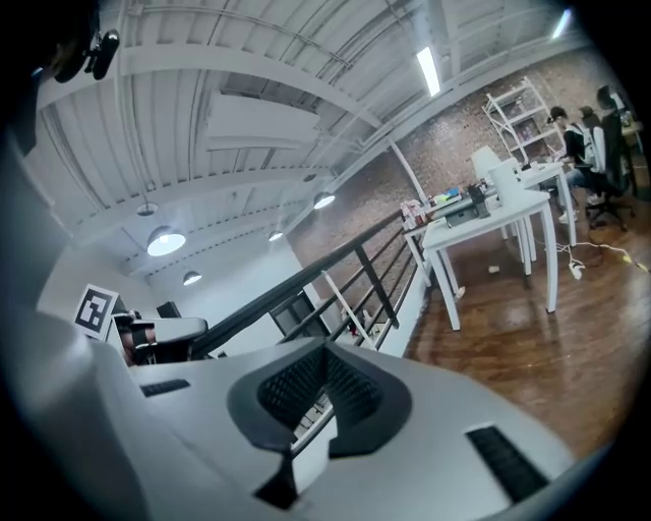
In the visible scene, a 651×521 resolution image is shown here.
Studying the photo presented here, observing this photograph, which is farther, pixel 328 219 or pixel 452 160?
pixel 328 219

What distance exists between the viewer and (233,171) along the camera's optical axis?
2.267 meters

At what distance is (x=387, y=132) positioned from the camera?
110.20 inches

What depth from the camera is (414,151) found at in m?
2.726

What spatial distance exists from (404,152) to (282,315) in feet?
22.747

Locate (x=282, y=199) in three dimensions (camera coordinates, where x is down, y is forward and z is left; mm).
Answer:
(-1803, 4582, 1368)

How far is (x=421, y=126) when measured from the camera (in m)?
2.378

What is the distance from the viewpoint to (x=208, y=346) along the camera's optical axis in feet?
1.425

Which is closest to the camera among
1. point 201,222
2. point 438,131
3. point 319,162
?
point 438,131

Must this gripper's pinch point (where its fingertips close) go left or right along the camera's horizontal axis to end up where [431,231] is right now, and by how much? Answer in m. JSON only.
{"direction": "right", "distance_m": 0.781}

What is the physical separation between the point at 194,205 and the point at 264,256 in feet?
12.253

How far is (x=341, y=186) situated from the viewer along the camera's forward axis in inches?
169.55

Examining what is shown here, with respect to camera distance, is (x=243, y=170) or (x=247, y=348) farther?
(x=247, y=348)

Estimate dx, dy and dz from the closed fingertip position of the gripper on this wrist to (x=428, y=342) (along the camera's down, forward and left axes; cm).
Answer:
(62.2, 87.3, -82.1)

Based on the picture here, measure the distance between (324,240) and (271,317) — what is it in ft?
12.152

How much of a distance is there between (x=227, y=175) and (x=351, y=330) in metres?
6.502

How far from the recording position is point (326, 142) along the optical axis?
252.3 cm

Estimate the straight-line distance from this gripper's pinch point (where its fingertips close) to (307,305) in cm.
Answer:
731.4

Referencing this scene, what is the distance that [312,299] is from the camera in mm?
6854

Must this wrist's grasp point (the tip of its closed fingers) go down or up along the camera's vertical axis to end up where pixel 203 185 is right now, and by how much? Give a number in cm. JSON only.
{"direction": "up", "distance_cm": 117.9}

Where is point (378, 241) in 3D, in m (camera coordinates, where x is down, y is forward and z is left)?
(-0.432, 4.194, -1.514)

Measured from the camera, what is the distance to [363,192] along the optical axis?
394.5 centimetres

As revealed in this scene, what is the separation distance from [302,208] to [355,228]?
2.247 metres

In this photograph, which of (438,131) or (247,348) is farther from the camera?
(247,348)

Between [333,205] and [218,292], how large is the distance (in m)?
4.828

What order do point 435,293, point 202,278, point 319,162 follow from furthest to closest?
point 202,278
point 319,162
point 435,293

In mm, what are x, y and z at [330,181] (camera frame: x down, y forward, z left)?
(-2379, 4547, -144)
